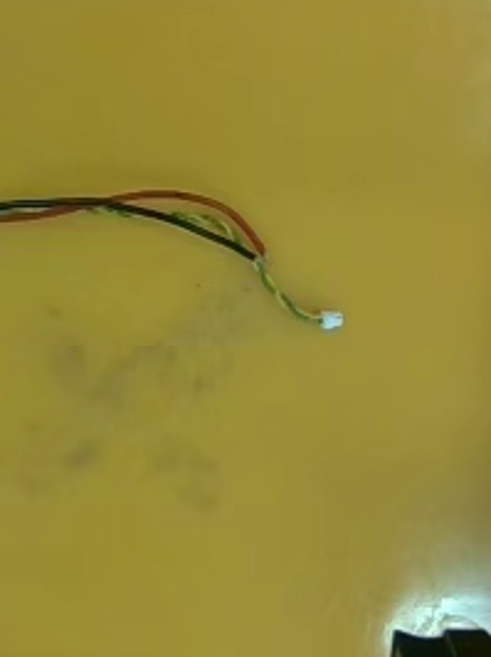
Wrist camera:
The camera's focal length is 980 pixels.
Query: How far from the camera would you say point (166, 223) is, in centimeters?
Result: 26.1
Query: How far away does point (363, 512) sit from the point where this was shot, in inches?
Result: 11.7
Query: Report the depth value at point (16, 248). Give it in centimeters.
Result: 25.6
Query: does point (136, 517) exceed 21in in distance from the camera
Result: no
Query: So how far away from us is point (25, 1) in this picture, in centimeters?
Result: 23.7
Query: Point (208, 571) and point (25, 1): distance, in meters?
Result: 0.169
